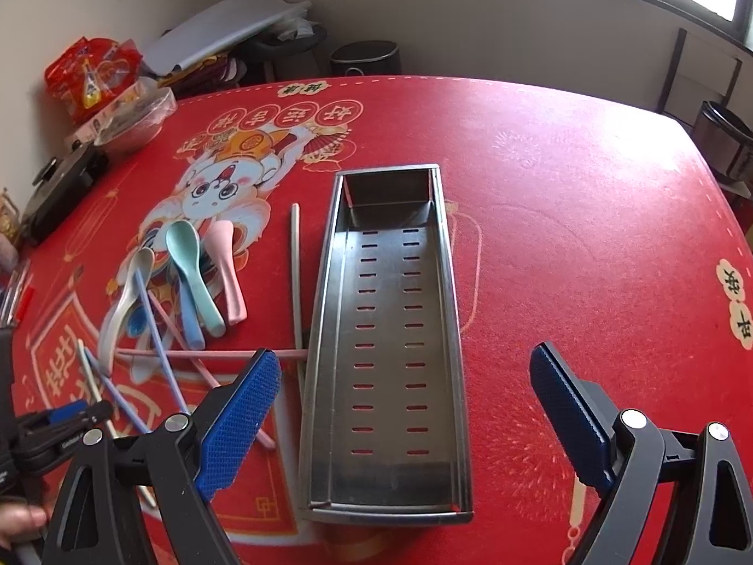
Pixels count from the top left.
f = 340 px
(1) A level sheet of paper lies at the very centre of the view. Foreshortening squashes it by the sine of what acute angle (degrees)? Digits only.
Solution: 56
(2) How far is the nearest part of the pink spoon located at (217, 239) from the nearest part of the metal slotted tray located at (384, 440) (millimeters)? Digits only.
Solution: 73
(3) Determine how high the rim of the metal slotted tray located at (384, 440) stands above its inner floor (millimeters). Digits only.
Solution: 40
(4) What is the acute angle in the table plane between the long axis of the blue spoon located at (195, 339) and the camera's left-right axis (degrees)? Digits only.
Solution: 66
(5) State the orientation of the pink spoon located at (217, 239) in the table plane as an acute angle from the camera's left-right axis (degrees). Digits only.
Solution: 68
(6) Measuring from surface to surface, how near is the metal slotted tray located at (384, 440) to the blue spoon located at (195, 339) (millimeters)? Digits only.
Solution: 111
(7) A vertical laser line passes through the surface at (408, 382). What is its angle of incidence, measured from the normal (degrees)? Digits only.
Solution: 1
